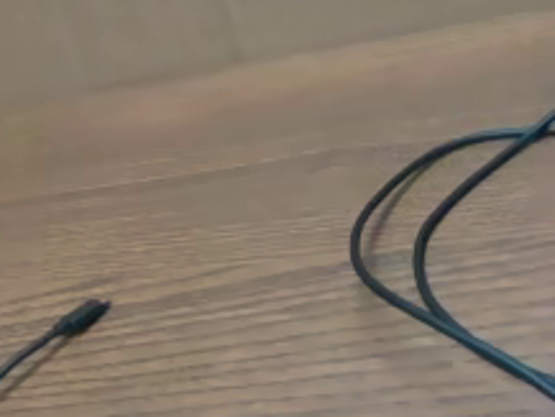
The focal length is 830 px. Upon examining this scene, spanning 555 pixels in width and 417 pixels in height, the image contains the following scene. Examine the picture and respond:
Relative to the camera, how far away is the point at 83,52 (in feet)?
2.188

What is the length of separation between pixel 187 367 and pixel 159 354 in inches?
0.71

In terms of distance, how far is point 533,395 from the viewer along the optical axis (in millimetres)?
326

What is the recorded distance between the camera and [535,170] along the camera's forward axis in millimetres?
440

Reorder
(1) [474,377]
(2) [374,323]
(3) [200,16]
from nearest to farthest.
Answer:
(1) [474,377] < (2) [374,323] < (3) [200,16]

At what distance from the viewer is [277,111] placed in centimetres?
56.5

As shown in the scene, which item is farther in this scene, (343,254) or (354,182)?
(354,182)

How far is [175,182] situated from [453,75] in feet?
0.637

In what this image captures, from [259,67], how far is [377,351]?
0.321m

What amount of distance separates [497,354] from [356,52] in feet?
1.069

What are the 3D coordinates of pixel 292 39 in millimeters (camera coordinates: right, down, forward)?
(11, -131, 636)

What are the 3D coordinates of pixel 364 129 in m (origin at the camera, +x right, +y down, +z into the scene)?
(0.053, -0.050, 0.517)

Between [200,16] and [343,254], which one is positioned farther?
[200,16]

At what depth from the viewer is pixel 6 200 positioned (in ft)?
1.818

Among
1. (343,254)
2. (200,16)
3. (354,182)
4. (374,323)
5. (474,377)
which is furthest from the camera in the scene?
(200,16)

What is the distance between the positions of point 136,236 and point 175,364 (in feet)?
0.381

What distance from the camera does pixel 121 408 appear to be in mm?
368

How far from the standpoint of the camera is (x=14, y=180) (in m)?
0.577

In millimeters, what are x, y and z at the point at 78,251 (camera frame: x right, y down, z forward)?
(-116, 25, 478)

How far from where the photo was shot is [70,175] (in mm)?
560

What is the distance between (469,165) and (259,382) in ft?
0.578

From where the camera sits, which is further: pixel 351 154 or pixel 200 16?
pixel 200 16

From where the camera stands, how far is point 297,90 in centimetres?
58.6
